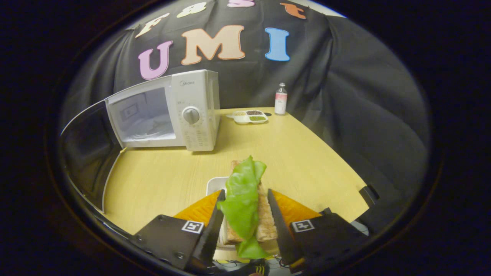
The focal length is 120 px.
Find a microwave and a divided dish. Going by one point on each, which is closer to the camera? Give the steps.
Microwave: at (191, 96), depth ≈ 25.7 cm
Divided dish: at (249, 116), depth ≈ 59.1 cm
Compare the depths: 25.7 < 59.1
Answer: microwave
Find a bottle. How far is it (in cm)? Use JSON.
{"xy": [280, 99], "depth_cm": 57.9}
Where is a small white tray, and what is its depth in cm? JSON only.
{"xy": [215, 184], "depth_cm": 22.4}
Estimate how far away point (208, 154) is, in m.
0.36
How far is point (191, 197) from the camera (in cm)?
22.7
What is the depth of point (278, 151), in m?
0.38
